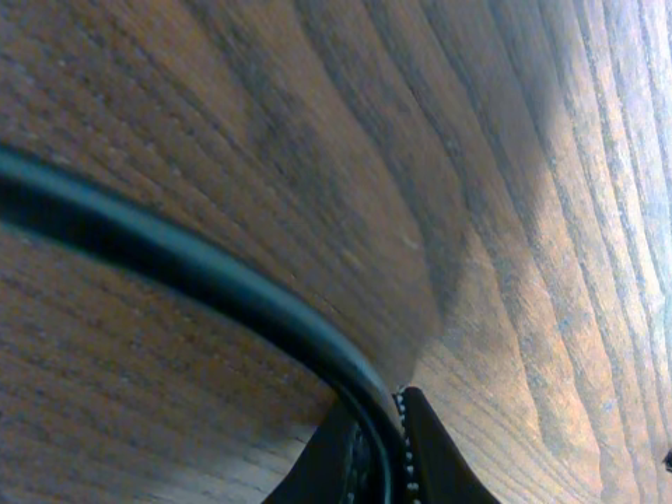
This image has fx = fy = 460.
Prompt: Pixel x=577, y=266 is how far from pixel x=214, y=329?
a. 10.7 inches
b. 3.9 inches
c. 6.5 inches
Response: b.

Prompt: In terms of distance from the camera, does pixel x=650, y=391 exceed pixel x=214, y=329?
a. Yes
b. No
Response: a.

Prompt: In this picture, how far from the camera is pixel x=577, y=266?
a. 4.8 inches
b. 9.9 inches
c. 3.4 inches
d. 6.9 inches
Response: a.

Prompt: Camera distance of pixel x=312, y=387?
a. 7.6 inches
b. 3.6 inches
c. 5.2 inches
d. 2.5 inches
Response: b.

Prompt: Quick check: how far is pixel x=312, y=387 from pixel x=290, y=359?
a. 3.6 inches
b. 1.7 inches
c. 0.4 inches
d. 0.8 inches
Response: c.

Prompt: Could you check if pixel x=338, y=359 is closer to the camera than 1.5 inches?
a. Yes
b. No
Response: b.

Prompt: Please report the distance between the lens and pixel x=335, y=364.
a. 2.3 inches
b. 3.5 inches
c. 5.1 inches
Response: b.

